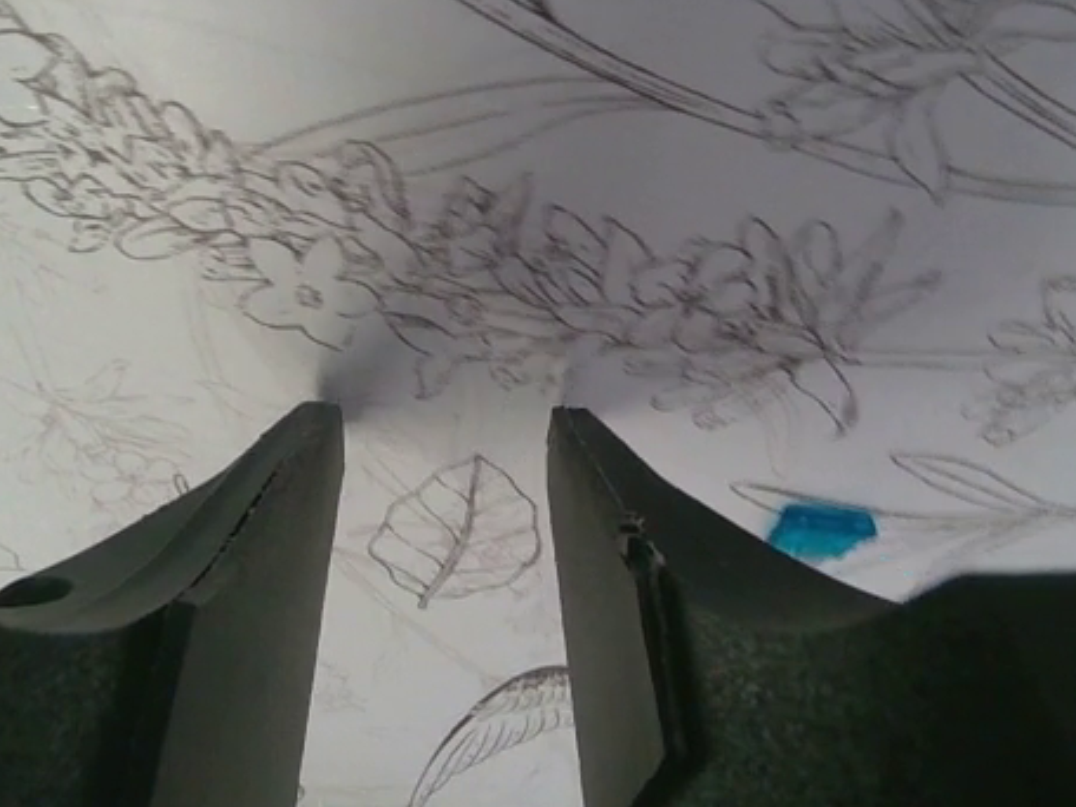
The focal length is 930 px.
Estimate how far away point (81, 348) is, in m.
0.140
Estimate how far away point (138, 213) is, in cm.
12.4
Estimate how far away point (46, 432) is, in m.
0.153
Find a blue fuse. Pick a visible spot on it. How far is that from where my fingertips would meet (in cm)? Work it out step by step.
Where the fingertips would meet: at (422, 424), depth ≈ 14.9 cm
Blue fuse: at (815, 532), depth ≈ 18.0 cm
Forward = object depth − fingertip depth = 18.0 − 14.9 = 3.1 cm
Right of the fingertips ≈ 7.5 cm
Down from the fingertips ≈ 2.5 cm
Straight-line distance = √(forward² + right² + down²) = √(3.1² + 7.5² + 2.5²) = 8.5 cm
